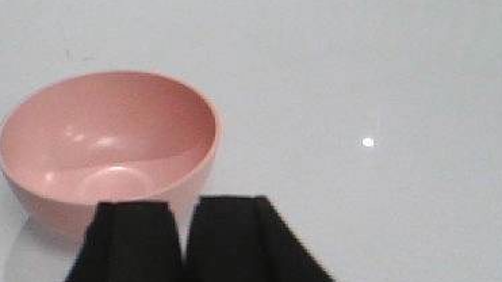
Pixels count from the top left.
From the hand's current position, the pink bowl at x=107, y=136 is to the left.
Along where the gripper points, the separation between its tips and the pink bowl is 31.2 centimeters.
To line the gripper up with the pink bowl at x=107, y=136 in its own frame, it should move 4.6 centimeters to the left and 13.3 centimeters down.
